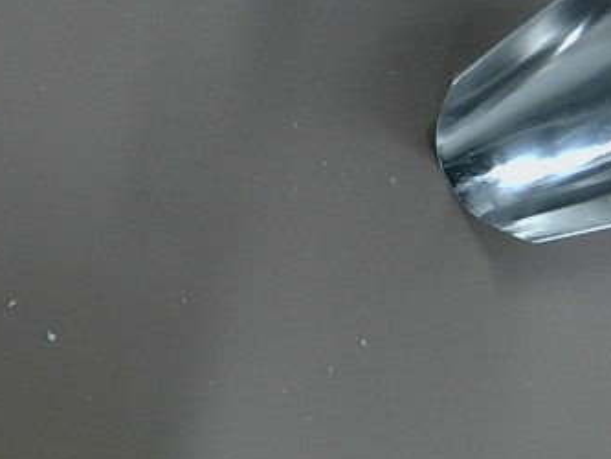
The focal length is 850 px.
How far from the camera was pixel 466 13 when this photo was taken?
1.096ft

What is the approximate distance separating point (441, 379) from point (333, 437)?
0.154 ft

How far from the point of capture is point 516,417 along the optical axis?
0.335m

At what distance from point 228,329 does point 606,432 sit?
0.150 meters

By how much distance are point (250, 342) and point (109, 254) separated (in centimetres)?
6.4

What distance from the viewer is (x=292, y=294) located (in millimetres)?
329

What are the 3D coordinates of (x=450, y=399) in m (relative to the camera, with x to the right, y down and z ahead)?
(0.055, 0.064, 0.333)

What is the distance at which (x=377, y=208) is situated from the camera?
331mm

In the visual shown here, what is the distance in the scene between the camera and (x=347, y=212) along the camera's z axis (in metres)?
0.331

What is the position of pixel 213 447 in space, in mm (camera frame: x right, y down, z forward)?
(-35, 82, 327)

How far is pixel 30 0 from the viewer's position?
0.322 meters

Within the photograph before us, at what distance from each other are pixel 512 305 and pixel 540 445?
0.053 meters

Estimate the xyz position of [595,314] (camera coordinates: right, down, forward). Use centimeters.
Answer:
(11.2, 3.2, 33.7)

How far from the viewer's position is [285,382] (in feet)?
1.080

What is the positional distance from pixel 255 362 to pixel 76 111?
0.391 feet

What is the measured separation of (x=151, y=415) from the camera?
326 mm

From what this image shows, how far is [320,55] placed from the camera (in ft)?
1.082

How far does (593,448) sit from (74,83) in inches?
9.61
